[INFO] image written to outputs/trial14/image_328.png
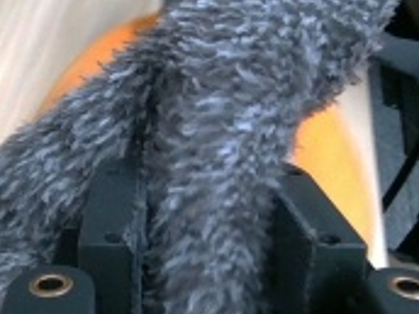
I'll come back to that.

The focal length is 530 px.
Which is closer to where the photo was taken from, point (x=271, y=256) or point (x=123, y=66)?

point (x=271, y=256)

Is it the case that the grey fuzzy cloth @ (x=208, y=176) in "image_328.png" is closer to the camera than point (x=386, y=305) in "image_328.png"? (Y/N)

N

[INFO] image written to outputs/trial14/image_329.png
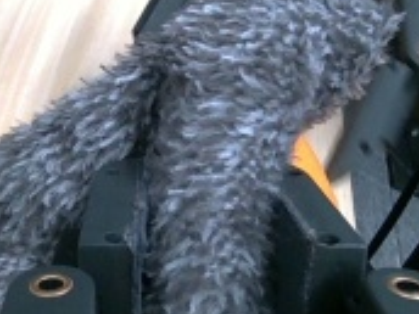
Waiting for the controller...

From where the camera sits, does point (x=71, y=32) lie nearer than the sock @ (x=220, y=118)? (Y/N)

N

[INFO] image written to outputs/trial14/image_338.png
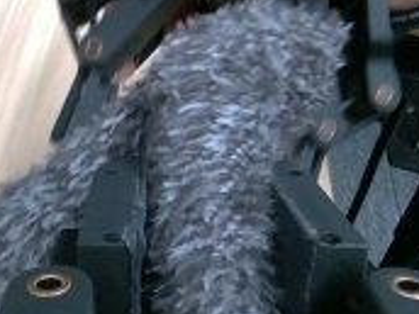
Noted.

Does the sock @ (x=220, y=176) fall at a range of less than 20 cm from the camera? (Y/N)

Y

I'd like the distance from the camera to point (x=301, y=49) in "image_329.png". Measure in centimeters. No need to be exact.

11 cm

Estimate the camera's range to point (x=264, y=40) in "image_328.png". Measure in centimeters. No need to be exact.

11 cm

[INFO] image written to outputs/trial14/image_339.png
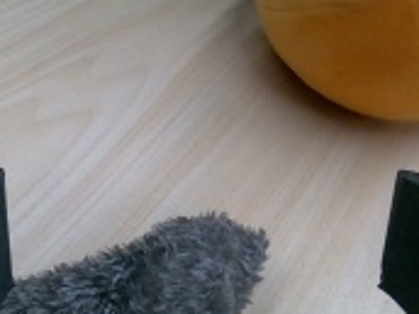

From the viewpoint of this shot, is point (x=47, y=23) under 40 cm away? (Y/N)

Y

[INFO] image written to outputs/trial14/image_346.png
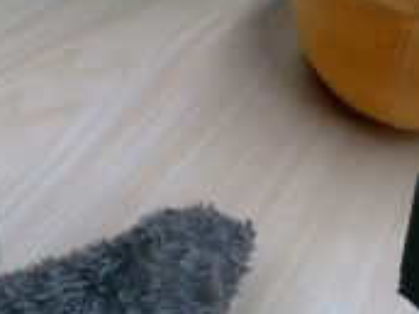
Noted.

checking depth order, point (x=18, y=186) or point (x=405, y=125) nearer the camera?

point (x=18, y=186)

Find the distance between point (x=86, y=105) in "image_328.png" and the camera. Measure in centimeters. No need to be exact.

11 cm

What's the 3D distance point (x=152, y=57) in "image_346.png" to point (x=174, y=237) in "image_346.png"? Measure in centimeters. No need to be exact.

13 cm

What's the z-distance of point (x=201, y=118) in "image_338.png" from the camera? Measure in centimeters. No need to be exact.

10 cm

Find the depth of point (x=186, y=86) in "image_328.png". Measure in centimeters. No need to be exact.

10 cm

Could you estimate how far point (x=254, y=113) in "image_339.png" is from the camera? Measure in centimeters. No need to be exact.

24 cm

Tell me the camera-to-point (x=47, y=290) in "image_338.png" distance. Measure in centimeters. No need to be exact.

7 cm

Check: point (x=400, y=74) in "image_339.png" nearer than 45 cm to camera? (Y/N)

Y

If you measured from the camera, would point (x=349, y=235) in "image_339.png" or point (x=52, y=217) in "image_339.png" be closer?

point (x=52, y=217) in "image_339.png"

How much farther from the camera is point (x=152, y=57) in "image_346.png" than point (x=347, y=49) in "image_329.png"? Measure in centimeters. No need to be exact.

13 cm

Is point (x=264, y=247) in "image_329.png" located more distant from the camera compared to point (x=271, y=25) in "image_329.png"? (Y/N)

N

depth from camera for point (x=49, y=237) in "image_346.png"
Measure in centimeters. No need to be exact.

17 cm

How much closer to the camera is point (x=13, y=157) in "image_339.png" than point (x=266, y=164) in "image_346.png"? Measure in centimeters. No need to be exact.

3 cm

